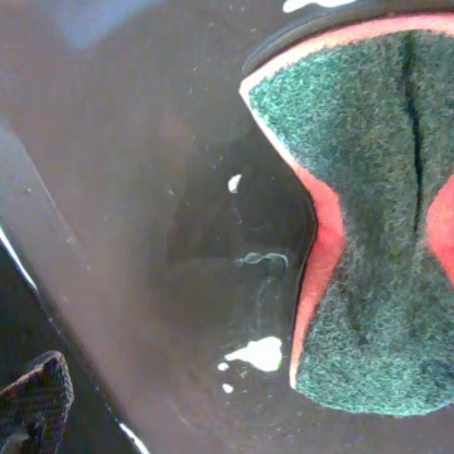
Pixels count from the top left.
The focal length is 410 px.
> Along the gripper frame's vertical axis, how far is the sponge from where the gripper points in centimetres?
6.0 cm up
